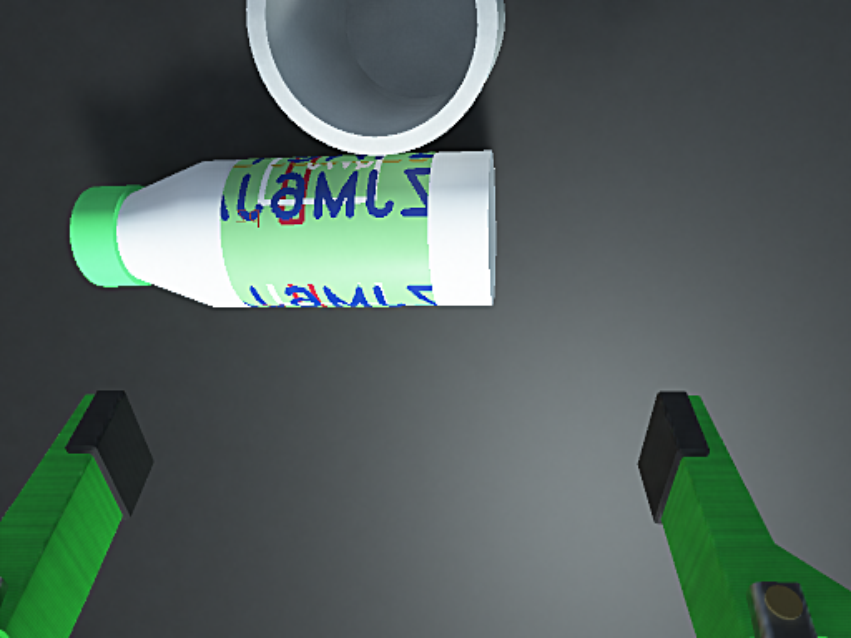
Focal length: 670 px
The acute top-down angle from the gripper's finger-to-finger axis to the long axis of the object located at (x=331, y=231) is 3 deg.
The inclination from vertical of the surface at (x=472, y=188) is 44 deg.
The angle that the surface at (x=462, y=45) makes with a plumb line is 90 deg.
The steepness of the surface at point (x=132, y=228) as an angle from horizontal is 32 deg.
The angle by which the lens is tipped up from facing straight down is 26 deg.
